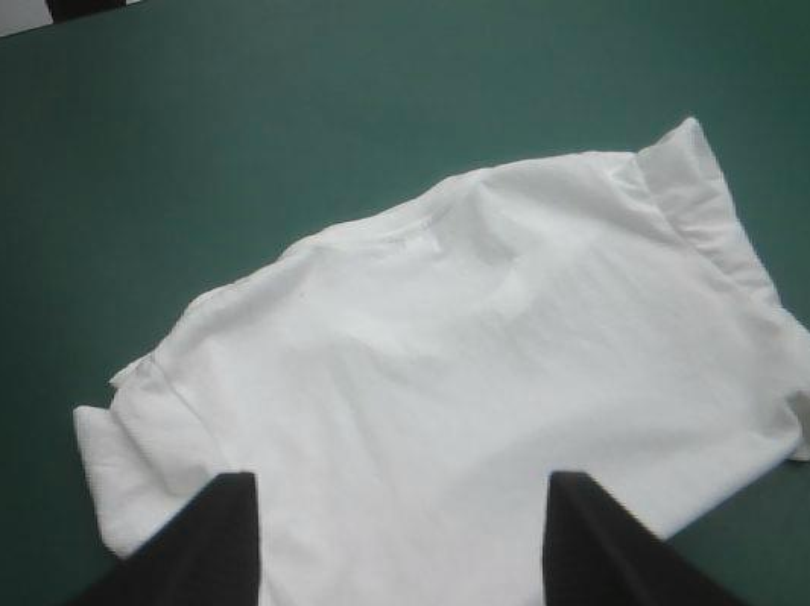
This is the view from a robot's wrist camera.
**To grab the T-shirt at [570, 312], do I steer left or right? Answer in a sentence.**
Relative to the end effector, the T-shirt at [570, 312] falls on the right.

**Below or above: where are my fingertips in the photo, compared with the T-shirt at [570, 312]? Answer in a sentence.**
In the photo, the fingertips are below the T-shirt at [570, 312].

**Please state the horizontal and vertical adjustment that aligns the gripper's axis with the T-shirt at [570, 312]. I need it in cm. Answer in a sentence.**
Aligning the claw with the T-shirt at [570, 312] in the tool frame takes 11.9 centimetres to the right and 10.3 centimetres down.

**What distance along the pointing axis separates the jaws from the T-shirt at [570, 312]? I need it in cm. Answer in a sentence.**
The forward distance from the fingertips along the gripper's pointing direction to the T-shirt at [570, 312] is 38.9 centimetres.

